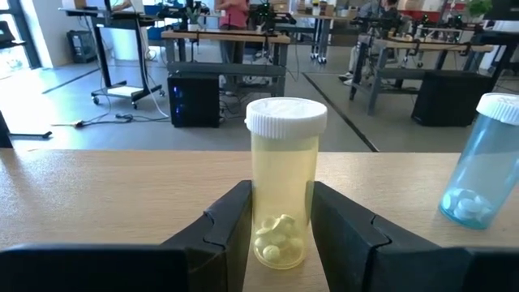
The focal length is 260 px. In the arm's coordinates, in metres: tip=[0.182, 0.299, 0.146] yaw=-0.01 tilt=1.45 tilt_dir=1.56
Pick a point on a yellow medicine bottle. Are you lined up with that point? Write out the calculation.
Yellow medicine bottle: pixel (283, 162)
Spot straight below the gripper: (285, 194)
Offset right in the image ≈ -0.004 m
Offset up in the image ≈ -0.013 m, ignoring height (the point only appears above the landing spot because of the viewpoint)
Image right, in the arm's axes = (cos(yaw), sin(yaw)) = (cos(-0.01), sin(-0.01)) = (1.000, -0.010)
Image up, in the arm's axes = (-sin(yaw), cos(yaw)) = (0.010, 1.000)
Move = offset right × image right + offset up × image up = -0.004 × (1.000, -0.010) + (-0.013) × (0.010, 1.000) = (-0.004, -0.013) m
Goal = tip + move = (0.182, 0.299) + (-0.004, -0.013) = (0.178, 0.286) m
Distance to move = √((-0.004)² + (-0.013)²) = 0.014 m
Lined up (within 0.02 m)? 0.014 < 0.02, so yes
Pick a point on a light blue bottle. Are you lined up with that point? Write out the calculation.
Light blue bottle: pixel (480, 162)
Spot straight below the gripper: (285, 194)
Offset right in the image ≈ 0.090 m
Offset up in the image ≈ 0.015 m
Image right, in the arm's axes = (cos(yaw), sin(yaw)) = (cos(-0.01), sin(-0.01)) = (1.000, -0.010)
Image up, in the arm's axes = (-sin(yaw), cos(yaw)) = (0.010, 1.000)
Move = offset right × image right + offset up × image up = 0.090 × (1.000, -0.010) + 0.015 × (0.010, 1.000) = (0.090, 0.014) m
Goal = tip + move = (0.182, 0.299) + (0.090, 0.014) = (0.272, 0.313) m
Distance to move = √(0.090² + 0.014²) = 0.091 m
Lined up (within 0.02 m)? 0.091 ≥ 0.02, so no
